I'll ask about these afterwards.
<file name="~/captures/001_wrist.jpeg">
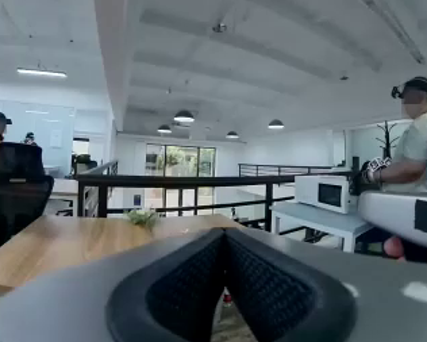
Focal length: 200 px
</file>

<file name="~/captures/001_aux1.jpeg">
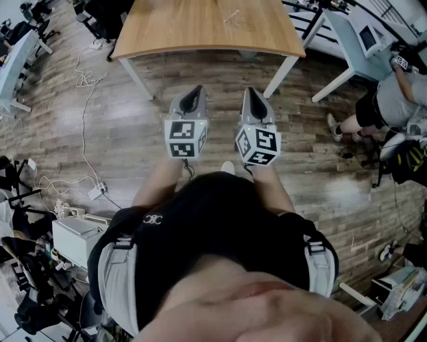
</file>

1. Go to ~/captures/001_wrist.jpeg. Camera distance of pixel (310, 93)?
6.16 metres
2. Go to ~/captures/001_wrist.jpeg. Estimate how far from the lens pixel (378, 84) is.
4.43 metres
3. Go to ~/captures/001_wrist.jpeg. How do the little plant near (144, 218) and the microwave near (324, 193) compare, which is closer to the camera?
The little plant
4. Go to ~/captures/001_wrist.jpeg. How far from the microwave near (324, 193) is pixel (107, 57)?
2.58 metres
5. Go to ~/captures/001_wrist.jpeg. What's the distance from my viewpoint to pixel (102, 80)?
5.20 metres
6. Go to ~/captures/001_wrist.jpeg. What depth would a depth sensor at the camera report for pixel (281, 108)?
7.00 metres
